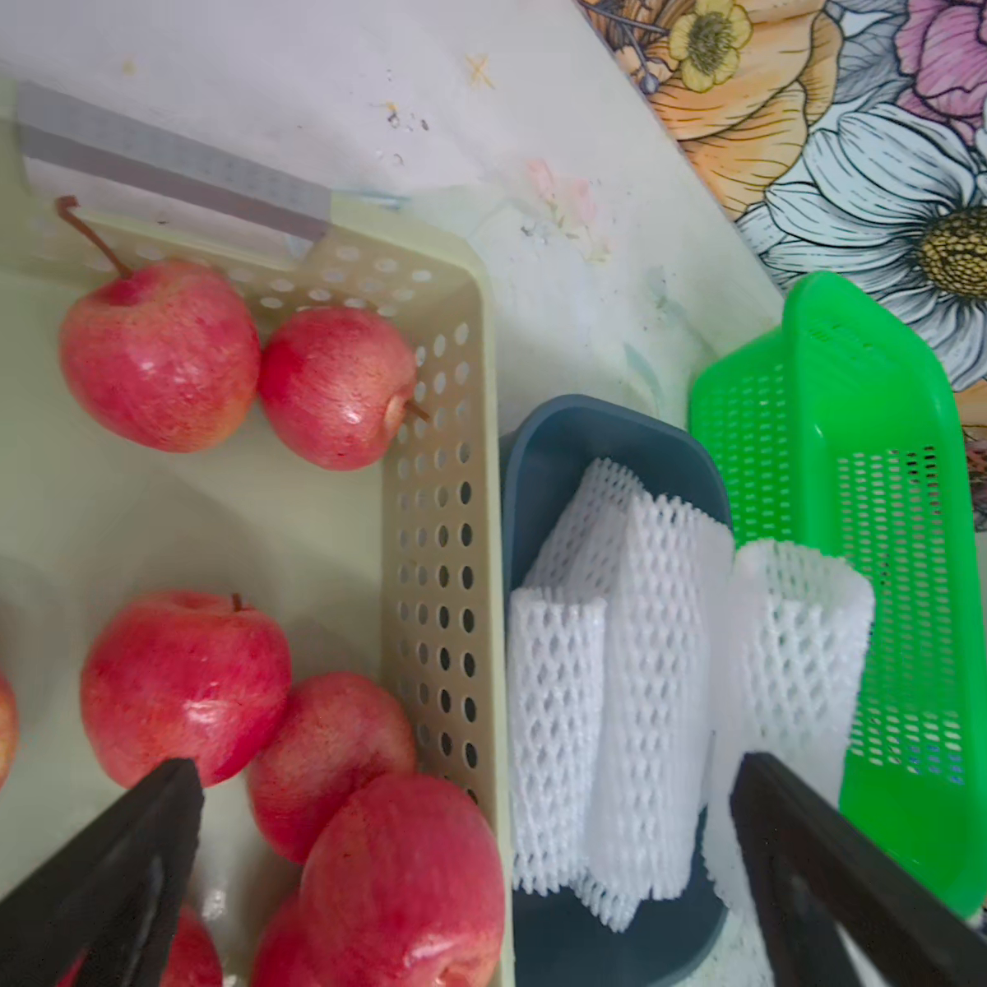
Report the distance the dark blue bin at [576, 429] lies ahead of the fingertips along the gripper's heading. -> Approximately 208 mm.
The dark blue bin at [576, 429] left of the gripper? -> No.
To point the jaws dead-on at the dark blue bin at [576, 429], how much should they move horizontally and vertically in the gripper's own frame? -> 53 mm to the right and 22 mm down.
